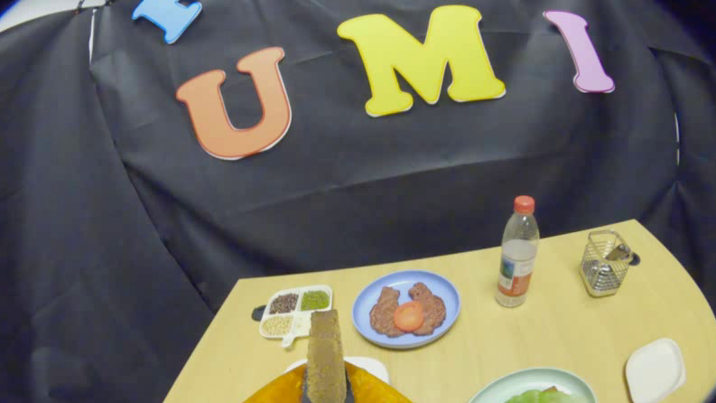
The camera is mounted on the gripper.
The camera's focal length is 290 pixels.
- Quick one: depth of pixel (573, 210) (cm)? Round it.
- Approximately 72 cm.
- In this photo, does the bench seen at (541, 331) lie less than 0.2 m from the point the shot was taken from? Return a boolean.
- False
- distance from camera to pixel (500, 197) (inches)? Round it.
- Approximately 29 in.
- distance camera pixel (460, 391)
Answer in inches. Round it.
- Approximately 13 in.
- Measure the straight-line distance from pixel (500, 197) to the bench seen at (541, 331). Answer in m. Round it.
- Approximately 0.45 m.
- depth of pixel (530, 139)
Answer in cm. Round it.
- Approximately 66 cm.
